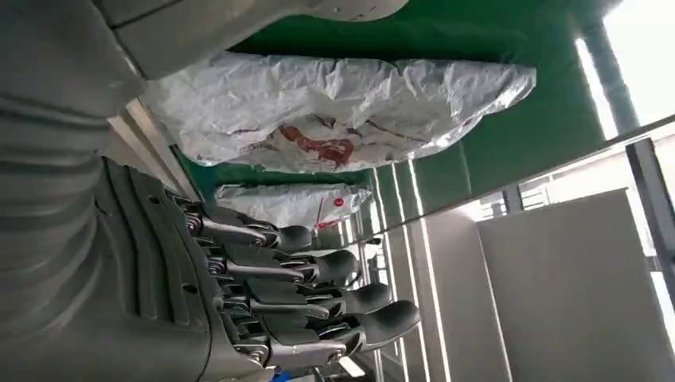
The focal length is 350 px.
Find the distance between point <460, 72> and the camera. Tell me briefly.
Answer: Roughly 15.8 centimeters from the viewpoint.
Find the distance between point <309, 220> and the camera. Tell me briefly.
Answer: Roughly 36.8 centimeters from the viewpoint.
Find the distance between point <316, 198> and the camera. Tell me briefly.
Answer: Roughly 35.2 centimeters from the viewpoint.
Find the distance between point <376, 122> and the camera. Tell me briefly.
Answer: Roughly 18.0 centimeters from the viewpoint.
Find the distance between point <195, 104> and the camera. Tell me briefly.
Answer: Roughly 14.2 centimeters from the viewpoint.
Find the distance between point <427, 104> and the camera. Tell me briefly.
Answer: Roughly 16.1 centimeters from the viewpoint.
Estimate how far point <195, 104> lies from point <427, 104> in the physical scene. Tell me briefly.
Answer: Somewhere around 10.2 centimeters.
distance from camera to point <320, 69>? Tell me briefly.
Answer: About 13.9 centimeters.
